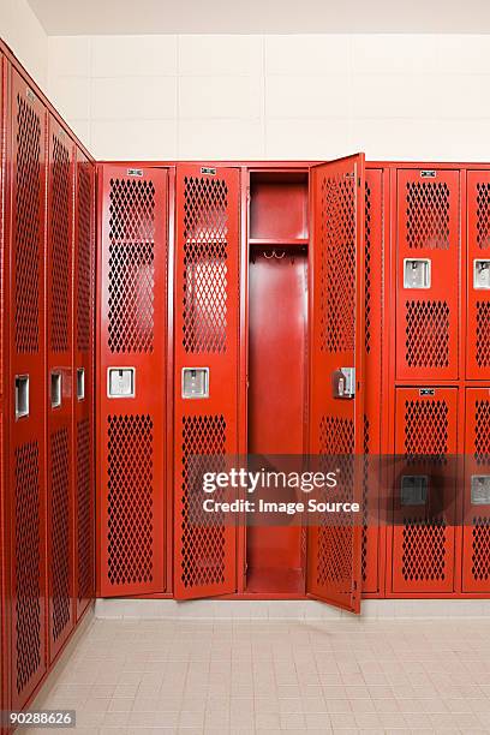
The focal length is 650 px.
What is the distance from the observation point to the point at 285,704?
2633 millimetres

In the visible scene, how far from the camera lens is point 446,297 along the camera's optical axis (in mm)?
3496

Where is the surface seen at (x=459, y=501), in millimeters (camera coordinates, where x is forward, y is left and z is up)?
(3539, -1168, -730)

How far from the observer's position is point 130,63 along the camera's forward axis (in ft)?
12.1

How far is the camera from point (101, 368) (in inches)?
134

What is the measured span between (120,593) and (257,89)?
288cm

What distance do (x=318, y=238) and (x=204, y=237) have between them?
0.62 m

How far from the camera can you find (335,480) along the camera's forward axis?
3482 millimetres

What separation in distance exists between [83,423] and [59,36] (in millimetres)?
2206

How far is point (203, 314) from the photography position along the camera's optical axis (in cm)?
346

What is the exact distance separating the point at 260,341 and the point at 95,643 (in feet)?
6.03

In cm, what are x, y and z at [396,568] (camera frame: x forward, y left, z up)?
(351, -82, -109)

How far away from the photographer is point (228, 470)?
11.5 feet

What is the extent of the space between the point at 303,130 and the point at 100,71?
3.92 ft

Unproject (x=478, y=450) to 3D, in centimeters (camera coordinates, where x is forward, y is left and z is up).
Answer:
(354, -127, -45)

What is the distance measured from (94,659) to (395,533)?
165 cm

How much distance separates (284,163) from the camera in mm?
3521

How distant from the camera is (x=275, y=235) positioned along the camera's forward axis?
3.83 metres
